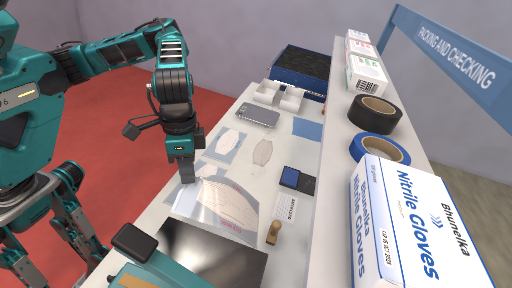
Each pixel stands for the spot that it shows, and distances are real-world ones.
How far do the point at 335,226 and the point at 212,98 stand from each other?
3.08 metres

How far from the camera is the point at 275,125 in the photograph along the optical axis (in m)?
1.35

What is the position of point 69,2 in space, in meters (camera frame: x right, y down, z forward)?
(-2.290, -1.737, 3.212)

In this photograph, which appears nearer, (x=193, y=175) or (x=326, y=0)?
(x=193, y=175)

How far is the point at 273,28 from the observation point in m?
2.84

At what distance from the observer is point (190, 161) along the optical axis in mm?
500

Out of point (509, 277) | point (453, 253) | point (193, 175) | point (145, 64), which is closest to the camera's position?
point (453, 253)

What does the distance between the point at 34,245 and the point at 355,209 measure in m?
1.85

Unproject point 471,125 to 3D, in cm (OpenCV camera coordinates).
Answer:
(232.5, -20.0, 282.2)

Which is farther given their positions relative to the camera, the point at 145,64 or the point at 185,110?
the point at 145,64

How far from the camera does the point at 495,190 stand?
2.91 meters

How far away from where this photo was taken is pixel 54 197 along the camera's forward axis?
863 millimetres

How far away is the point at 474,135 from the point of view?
112.92 inches

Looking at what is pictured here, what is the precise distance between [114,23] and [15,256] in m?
3.34

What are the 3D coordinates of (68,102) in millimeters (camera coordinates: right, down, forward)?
(-1875, -415, 2616)

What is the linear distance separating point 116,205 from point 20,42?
2433mm

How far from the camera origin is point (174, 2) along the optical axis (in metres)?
2.98

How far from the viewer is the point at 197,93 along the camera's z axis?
3.31m

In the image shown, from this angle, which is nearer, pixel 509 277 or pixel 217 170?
pixel 217 170

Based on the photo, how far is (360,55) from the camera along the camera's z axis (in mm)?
983

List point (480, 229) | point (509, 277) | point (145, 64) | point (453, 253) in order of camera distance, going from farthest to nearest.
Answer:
point (145, 64) > point (480, 229) > point (509, 277) > point (453, 253)

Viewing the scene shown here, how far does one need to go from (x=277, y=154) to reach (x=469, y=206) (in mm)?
2513

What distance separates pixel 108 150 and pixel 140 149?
0.807 feet
